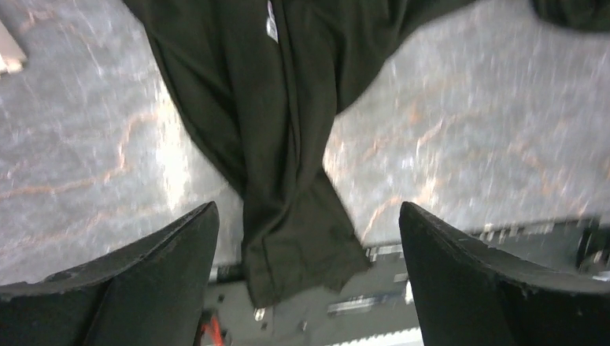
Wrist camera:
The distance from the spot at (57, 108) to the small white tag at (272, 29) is 17.6 cm.
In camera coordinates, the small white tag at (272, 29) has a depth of 25.1 cm.
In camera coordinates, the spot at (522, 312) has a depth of 6.1 cm.
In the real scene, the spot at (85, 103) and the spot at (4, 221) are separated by 11.6 cm, point to point.
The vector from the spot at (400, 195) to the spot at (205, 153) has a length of 19.9 cm.
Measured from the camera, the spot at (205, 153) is 29.2 cm away.
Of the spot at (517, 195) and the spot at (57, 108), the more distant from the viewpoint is the spot at (517, 195).
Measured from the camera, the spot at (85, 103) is 26.5 cm away.
